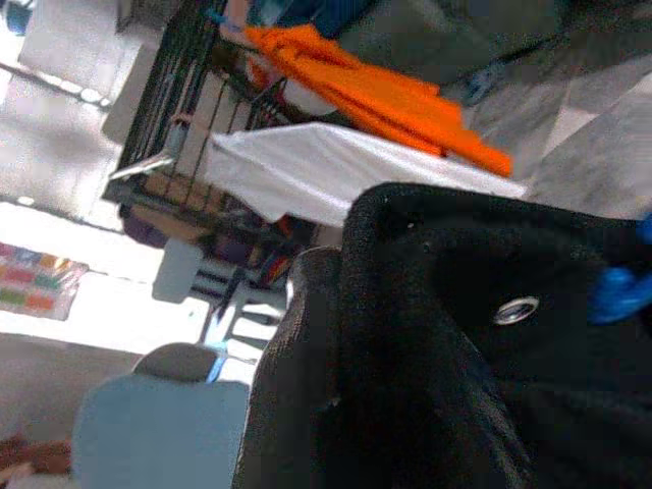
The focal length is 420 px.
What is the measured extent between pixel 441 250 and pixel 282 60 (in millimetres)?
745

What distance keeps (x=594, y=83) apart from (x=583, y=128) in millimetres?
117

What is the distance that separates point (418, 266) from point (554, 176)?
106.9cm

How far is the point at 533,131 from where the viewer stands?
42.33 inches

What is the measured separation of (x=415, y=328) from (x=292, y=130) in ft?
2.27

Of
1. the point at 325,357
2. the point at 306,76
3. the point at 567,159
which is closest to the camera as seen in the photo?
the point at 325,357

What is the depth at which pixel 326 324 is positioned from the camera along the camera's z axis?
2.52 inches

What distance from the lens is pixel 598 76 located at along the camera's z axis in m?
0.96

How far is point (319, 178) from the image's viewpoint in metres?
0.75

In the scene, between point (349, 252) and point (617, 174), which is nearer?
point (349, 252)

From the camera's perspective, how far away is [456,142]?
75.8 cm

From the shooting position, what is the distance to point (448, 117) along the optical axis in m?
0.81

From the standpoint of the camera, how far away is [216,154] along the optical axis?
0.74 meters

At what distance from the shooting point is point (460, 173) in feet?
2.54

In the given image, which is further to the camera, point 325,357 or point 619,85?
point 619,85

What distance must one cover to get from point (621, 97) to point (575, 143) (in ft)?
0.41

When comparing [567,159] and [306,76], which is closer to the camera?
[306,76]

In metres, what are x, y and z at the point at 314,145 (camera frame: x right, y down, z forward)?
(-0.025, -0.179, 0.736)

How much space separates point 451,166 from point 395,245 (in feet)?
2.43

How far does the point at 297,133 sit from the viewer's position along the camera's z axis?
72.1 cm

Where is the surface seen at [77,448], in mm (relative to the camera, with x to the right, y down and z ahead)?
(-526, 426, 866)

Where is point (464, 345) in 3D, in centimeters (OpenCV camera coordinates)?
(2.1, 1.5, 6.4)

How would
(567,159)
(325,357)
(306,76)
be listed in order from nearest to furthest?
1. (325,357)
2. (306,76)
3. (567,159)
